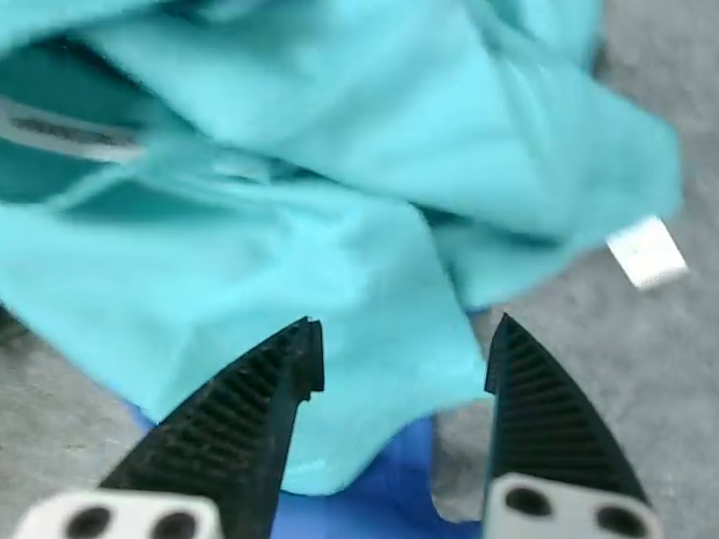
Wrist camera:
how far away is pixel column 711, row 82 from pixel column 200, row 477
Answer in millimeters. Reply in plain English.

The straight-line distance between pixel column 200, row 477 and pixel column 711, row 82 is 175 mm.

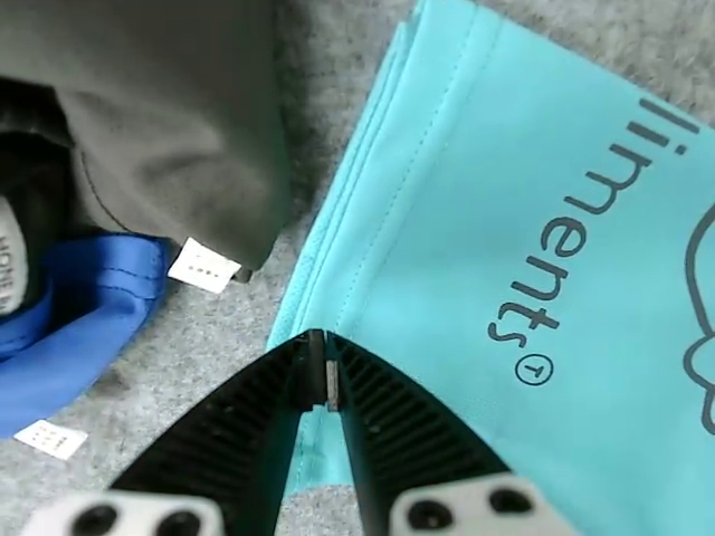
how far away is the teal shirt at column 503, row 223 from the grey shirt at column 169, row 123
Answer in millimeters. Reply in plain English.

The straight-line distance between the grey shirt at column 169, row 123 and the teal shirt at column 503, row 223 is 91 mm.

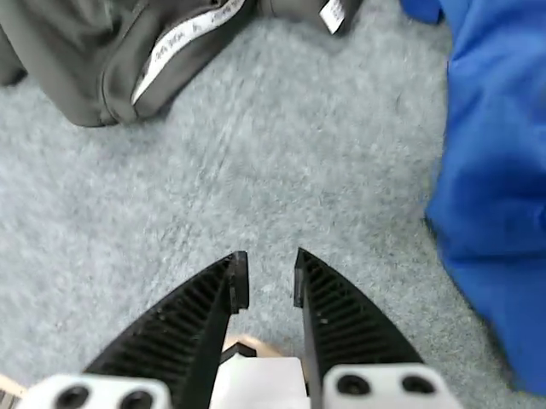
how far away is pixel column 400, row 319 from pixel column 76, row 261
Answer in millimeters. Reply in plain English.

The straight-line distance between pixel column 76, row 261 and pixel column 400, row 319 is 209 mm.

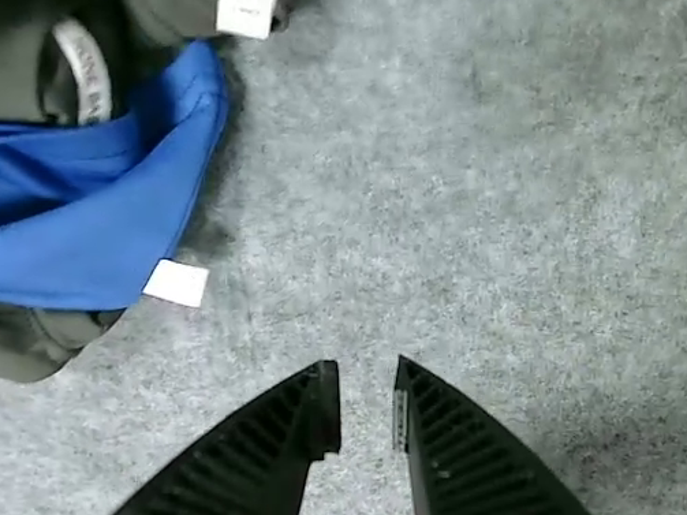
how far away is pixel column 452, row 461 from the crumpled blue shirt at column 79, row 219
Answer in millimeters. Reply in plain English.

The straight-line distance between the crumpled blue shirt at column 79, row 219 and pixel column 452, row 461 is 140 mm.

